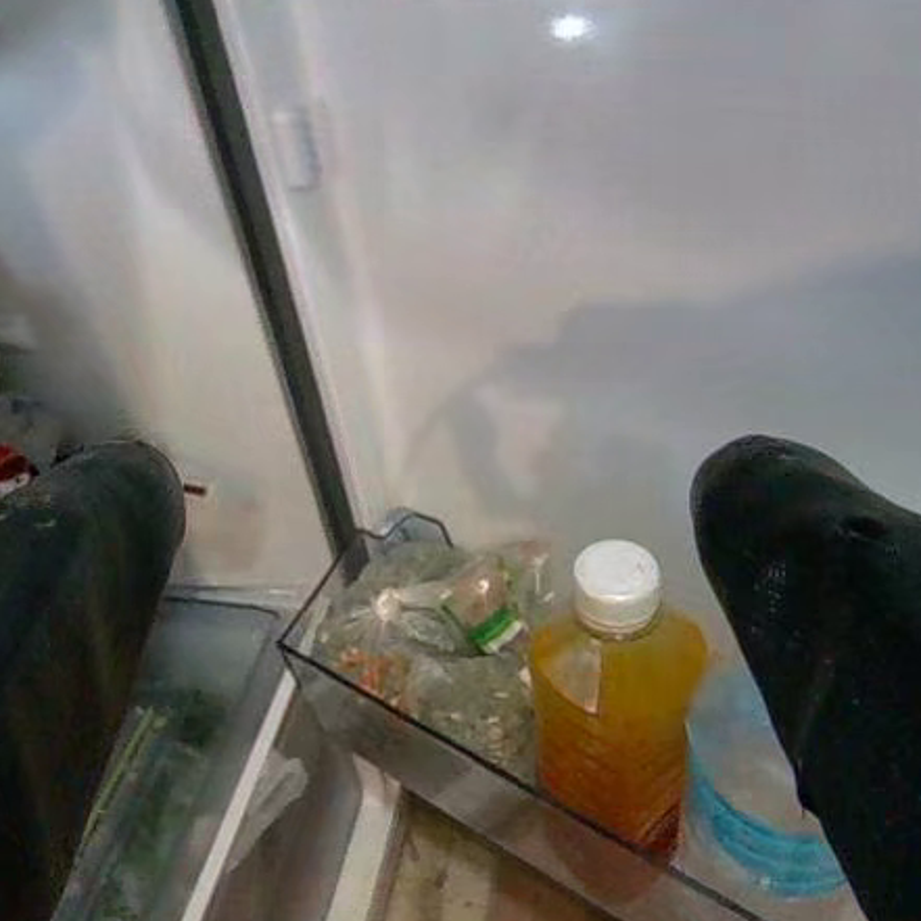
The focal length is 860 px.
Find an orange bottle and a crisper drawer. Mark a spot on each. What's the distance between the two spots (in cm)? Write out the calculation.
Orange bottle: at (619, 667), depth ≈ 31.4 cm
Crisper drawer: at (387, 729), depth ≈ 46.5 cm
Gap across the image ≈ 11.3 cm
Depth gap = 46.5 - 31.4 = 15.1 cm
Straight-line distance = √(gap across the image² + depth gap²) = √(11.3² + 15.1²) = 18.9 cm
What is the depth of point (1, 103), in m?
0.419
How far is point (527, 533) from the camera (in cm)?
48.8
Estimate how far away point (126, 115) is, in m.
0.407
